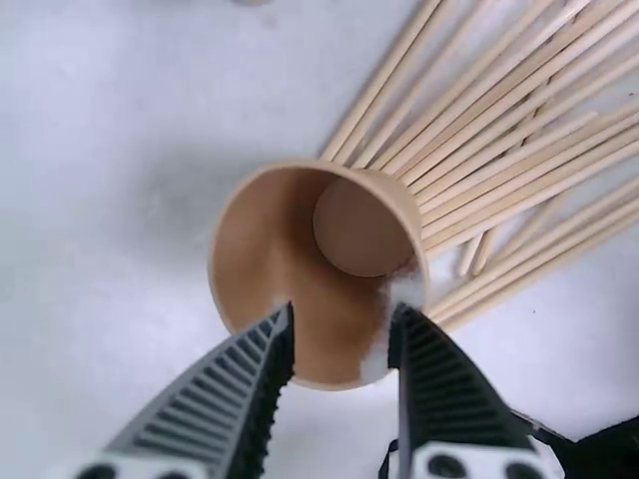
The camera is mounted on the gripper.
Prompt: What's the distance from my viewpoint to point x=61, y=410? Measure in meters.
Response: The depth of point x=61, y=410 is 0.282 meters.

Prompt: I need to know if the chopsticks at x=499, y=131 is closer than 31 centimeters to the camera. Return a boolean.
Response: True

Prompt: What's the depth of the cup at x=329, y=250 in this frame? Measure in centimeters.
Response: From the viewpoint of this photo, the cup at x=329, y=250 is 23.1 centimeters away.

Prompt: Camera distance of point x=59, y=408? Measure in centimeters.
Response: The range from the camera to point x=59, y=408 is 28.2 centimeters.

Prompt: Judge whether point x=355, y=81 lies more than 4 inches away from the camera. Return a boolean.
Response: True

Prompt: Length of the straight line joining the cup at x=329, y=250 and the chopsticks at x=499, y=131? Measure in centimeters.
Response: Measured point to point, the cup at x=329, y=250 and the chopsticks at x=499, y=131 are 9.9 centimeters apart.

